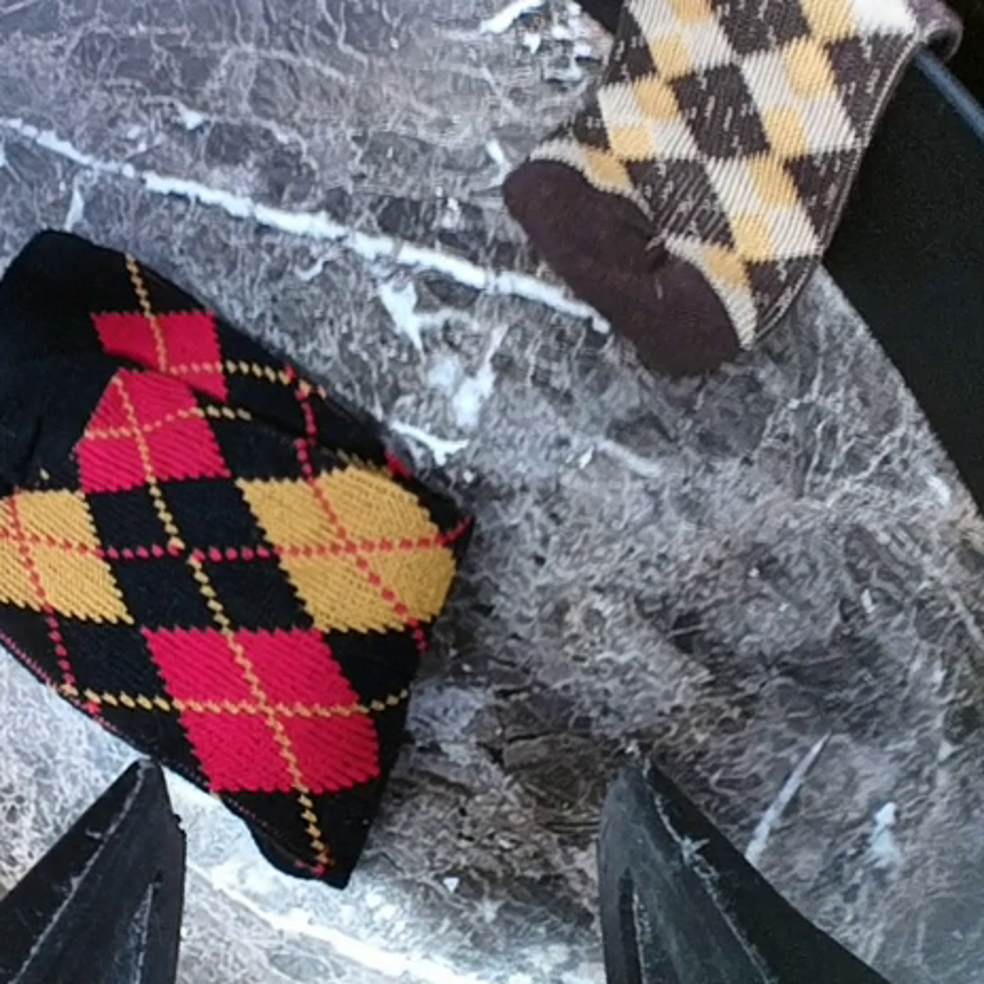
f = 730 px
**Question:** Turn the image upside down: which of the marble or the sock at (683, 202) would now appear higher?
**Answer:** the marble

**Question:** With the gripper at the image centre, which of its sides is less likely to bump the sock at (683, 202), right or left?
**Answer:** left

**Question:** If the photo is trimmed a little at a time from the top, which of the marble or the sock at (683, 202) gets cut off first?
**Answer:** the sock

**Question:** Is a rightward sweep from the image centre the one that risks meeting the marble?
**Answer:** yes

